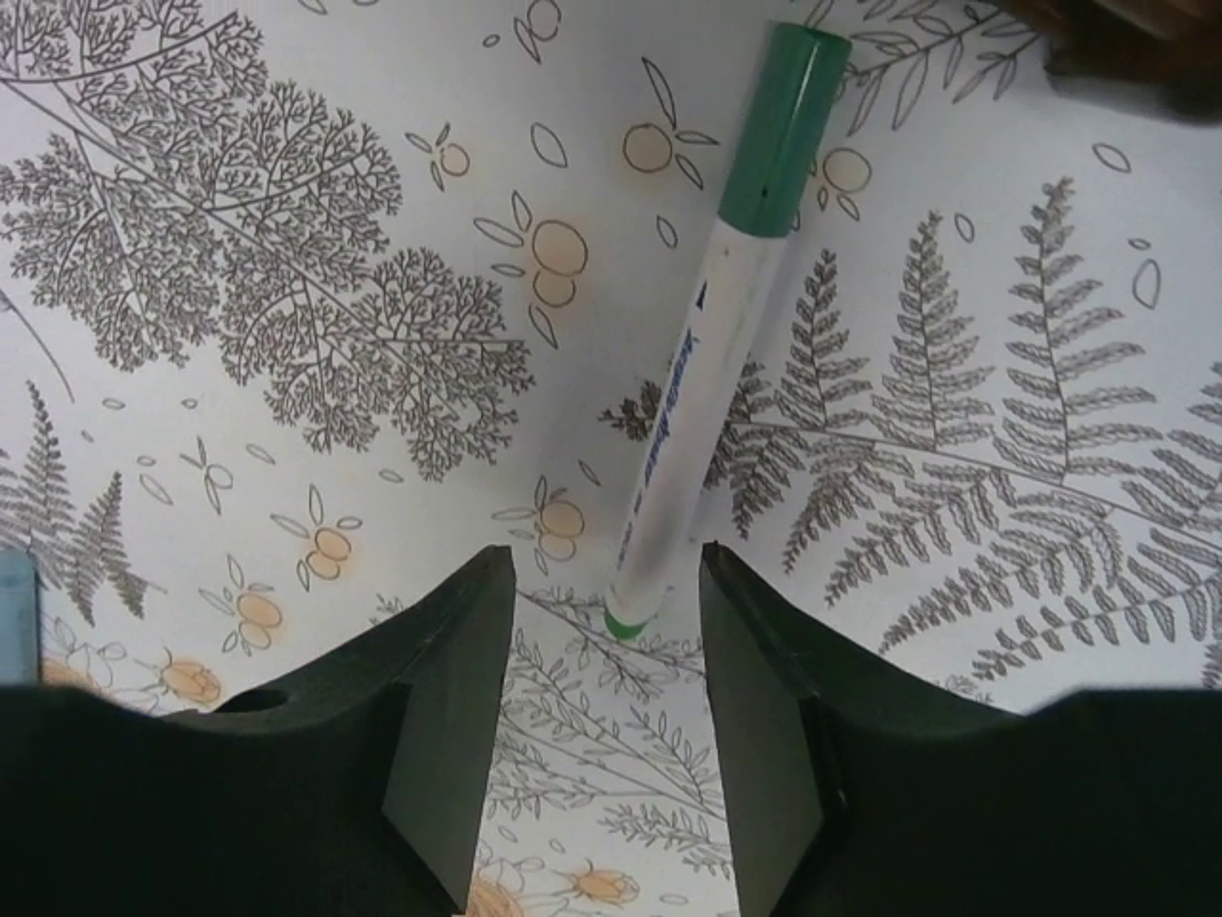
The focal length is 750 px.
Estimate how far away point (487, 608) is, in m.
0.119
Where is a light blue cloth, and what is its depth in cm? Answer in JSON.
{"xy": [20, 583], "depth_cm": 20.9}
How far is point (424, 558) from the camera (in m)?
0.182
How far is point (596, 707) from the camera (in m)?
0.195
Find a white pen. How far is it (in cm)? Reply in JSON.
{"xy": [804, 65], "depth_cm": 11.2}
